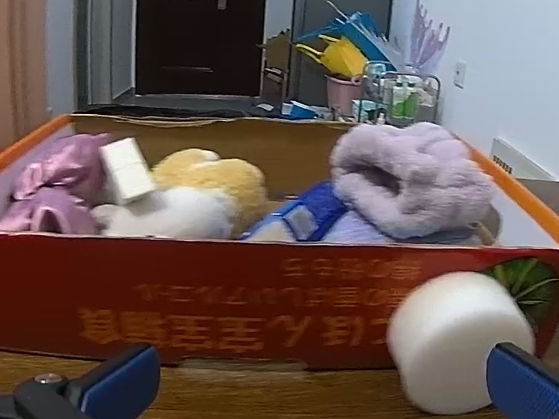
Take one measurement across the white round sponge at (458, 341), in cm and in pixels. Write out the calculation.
Actual size ≈ 5.8 cm
Edge pixels: (401, 382), (514, 302)
Size in pixels = √((514 - 401)² + (382 - 302)²) = 138 px
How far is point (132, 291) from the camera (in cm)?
20.9
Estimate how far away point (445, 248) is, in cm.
21.7
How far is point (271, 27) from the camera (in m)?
4.363
